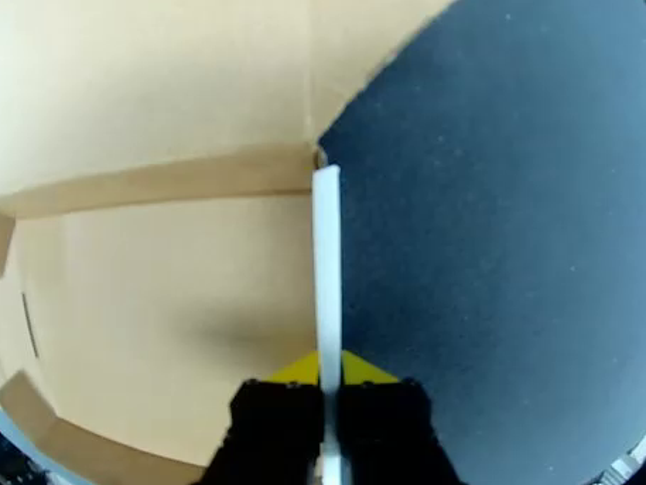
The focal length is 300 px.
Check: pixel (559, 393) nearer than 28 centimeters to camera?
Yes
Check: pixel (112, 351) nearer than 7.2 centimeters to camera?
No
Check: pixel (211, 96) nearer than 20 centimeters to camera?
Yes
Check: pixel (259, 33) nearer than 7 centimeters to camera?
No
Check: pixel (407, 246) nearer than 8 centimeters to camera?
No
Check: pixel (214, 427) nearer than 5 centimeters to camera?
No
